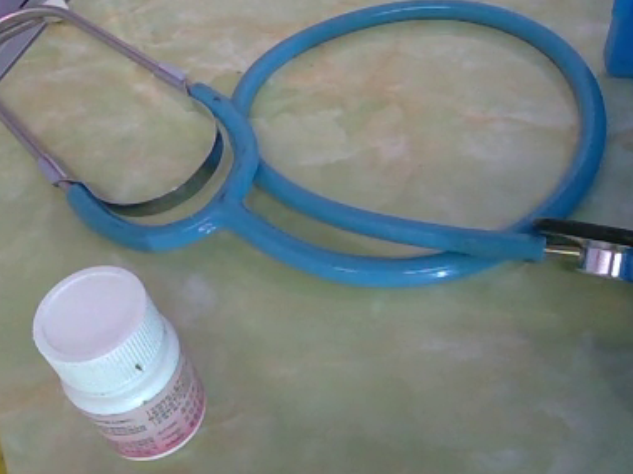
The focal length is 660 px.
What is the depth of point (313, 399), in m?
0.179
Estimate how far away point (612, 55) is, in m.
0.253
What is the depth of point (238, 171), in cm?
22.1
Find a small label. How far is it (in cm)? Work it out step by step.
Pixel: (146, 433)
Opposite edges: (110, 443), (202, 387)
Apparent size = sqrt((202 - 110)^2 + (443 - 387)^2) = 108 px
True size: about 2.6 cm
Distance = focal length * true size / apparent size = 660 * 2.6 / 108 = 15.9 cm
